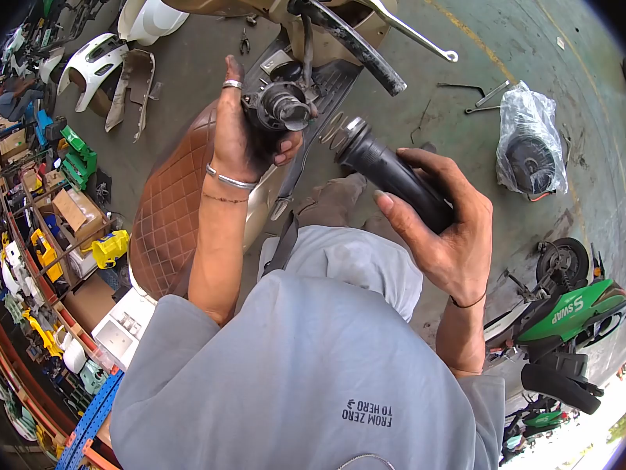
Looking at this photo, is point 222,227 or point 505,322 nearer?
point 222,227

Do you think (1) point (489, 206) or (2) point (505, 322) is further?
(2) point (505, 322)

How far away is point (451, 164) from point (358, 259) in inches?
11.77

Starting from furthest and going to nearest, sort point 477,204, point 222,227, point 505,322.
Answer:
point 505,322 → point 222,227 → point 477,204

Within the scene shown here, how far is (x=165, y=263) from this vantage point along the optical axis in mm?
643

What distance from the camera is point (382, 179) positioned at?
0.593 ft

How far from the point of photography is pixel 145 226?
613 mm

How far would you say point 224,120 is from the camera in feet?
0.644

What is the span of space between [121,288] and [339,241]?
9.114 feet

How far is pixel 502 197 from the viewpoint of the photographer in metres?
1.039

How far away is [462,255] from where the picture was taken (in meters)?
0.157

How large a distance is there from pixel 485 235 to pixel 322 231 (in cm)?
37.3

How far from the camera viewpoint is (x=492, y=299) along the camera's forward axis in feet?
4.571

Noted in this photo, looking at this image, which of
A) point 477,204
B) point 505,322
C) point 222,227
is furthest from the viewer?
point 505,322

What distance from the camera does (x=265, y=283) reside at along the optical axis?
0.308 meters

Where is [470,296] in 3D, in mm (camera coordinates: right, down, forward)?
(142, 54, 177)

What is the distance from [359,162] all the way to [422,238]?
2.98 inches

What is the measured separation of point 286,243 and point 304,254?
45 mm

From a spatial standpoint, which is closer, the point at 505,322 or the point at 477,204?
the point at 477,204

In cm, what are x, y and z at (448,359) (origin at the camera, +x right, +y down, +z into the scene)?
(20.8, 18.6, 28.7)

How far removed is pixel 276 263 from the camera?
436mm

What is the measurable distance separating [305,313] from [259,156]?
18.0 cm

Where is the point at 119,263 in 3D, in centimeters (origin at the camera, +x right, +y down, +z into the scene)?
(-191.3, 25.6, 179.6)
